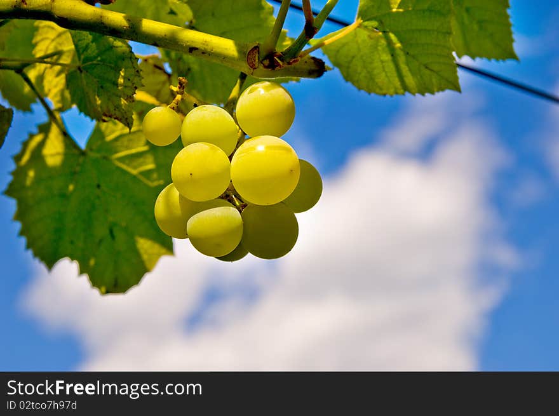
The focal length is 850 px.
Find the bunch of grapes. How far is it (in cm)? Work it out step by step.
Position in the image: (234, 176)
Edge pixels: (219, 107), (252, 254)
Size in the image = sqrt((252 - 219)^2 + (254 - 107)^2) = 151 px
Actual size: about 4.0 cm
Depth = focal length * actual size / size in the image = 850 * 4.0 / 151 = 22.5 cm
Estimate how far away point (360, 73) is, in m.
0.28
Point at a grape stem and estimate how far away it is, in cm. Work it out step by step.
Position in the image: (332, 37)
Edge pixels: (299, 56), (362, 21)
Size in the image = sqrt((362 - 299)^2 + (56 - 21)^2) = 72 px
Actual size: about 2.1 cm
Depth = focal length * actual size / size in the image = 850 * 2.1 / 72 = 24.8 cm
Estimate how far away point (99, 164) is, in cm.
33.8
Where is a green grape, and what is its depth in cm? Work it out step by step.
Position in the image: (265, 170)
Edge pixels: (247, 200), (282, 140)
Size in the image = sqrt((282 - 247)^2 + (200 - 140)^2) = 69 px
Actual size: about 1.8 cm
Depth = focal length * actual size / size in the image = 850 * 1.8 / 69 = 22.2 cm
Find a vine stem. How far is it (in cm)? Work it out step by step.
Position in the image: (48, 109)
Edge pixels: (20, 70), (79, 151)
Size in the image = sqrt((79 - 20)^2 + (151 - 70)^2) = 100 px
Actual size: about 3.8 cm
Depth = focal length * actual size / size in the image = 850 * 3.8 / 100 = 32.3 cm
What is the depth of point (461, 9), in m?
0.29
